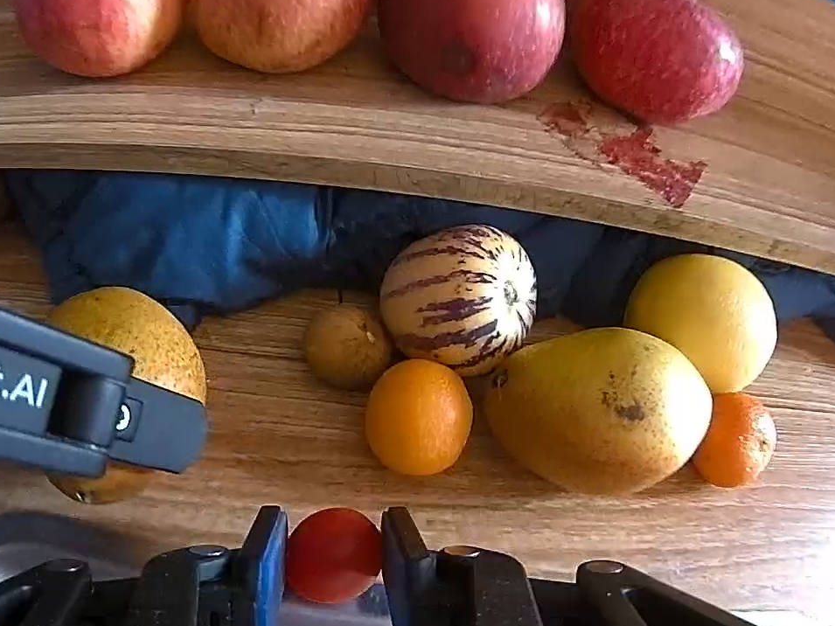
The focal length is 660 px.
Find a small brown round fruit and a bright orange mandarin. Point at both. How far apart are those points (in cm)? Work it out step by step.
Small brown round fruit: at (347, 345), depth: about 21.1 cm
Bright orange mandarin: at (418, 417), depth: about 19.1 cm
Difference in the image plane: about 3.0 cm
Depth difference = 21.1 - 19.1 = 2.0 cm
Total distance = sqrt(difference in the image plane^2 + depth difference^2) = sqrt(3.0^2 + 2.0^2) = 3.6 cm
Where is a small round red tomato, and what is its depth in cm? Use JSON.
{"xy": [333, 554], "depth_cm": 13.4}
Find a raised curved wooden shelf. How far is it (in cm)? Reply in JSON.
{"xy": [238, 133], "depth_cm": 19.9}
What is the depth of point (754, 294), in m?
0.20
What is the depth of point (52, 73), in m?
0.22
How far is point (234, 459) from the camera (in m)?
0.21
